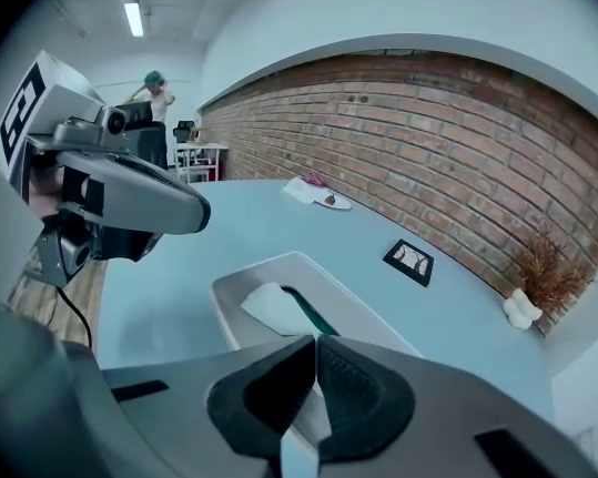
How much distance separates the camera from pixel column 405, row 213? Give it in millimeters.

Roughly 560 millimeters.

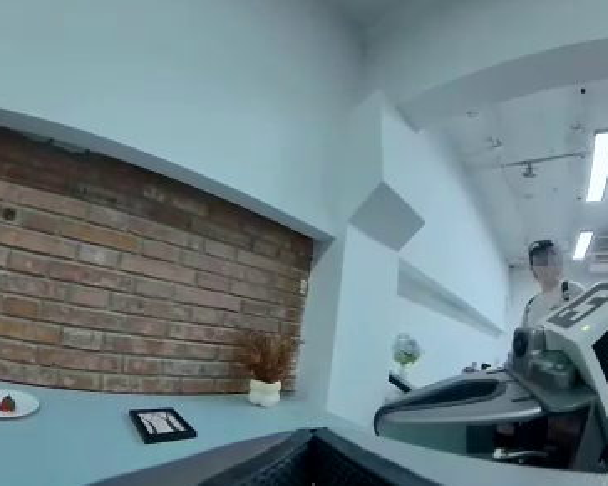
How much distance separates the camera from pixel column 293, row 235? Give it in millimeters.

Roughly 1098 millimeters.

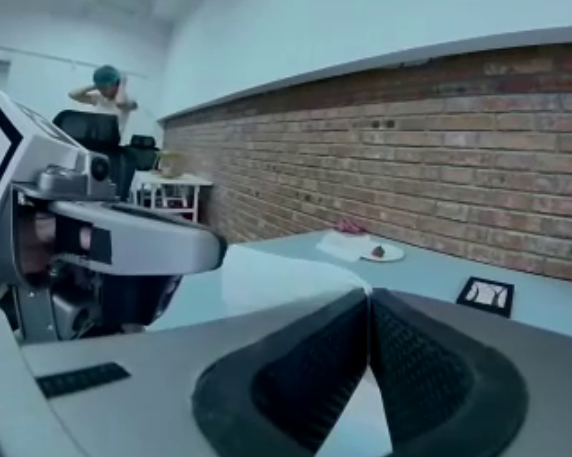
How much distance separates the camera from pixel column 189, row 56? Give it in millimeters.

Roughly 2857 millimeters.

